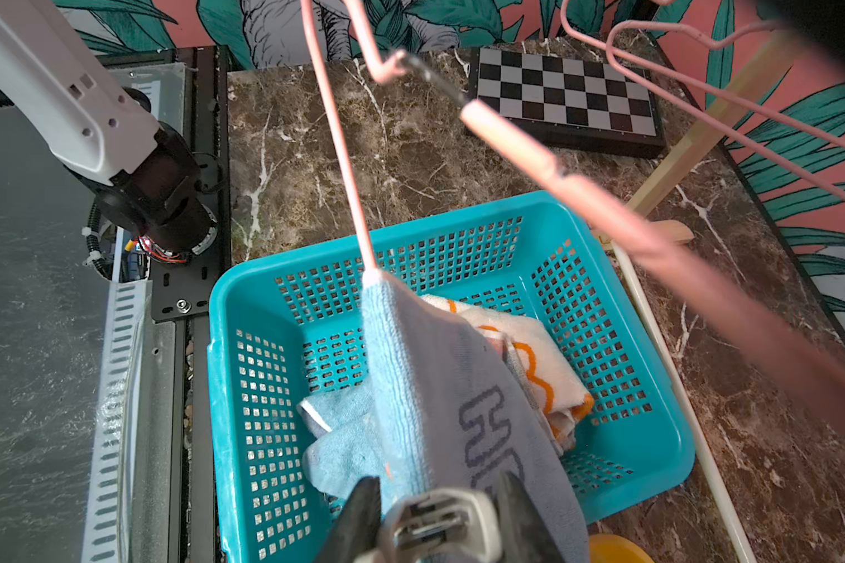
**Give an estimate of the overall length of the checkerboard. In mm, please.**
270 millimeters.

